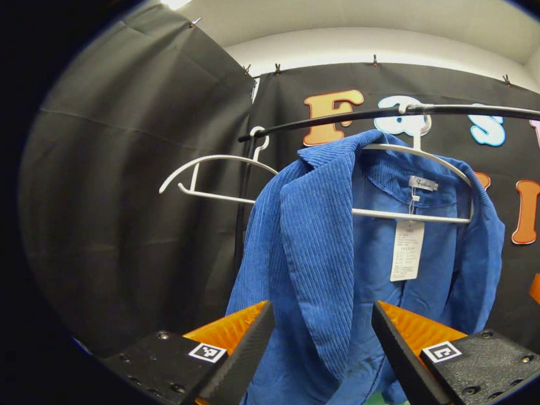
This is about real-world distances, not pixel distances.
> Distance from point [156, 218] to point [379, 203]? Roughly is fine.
27 inches
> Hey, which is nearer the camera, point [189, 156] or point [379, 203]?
point [379, 203]
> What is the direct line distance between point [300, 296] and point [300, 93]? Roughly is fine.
41 inches
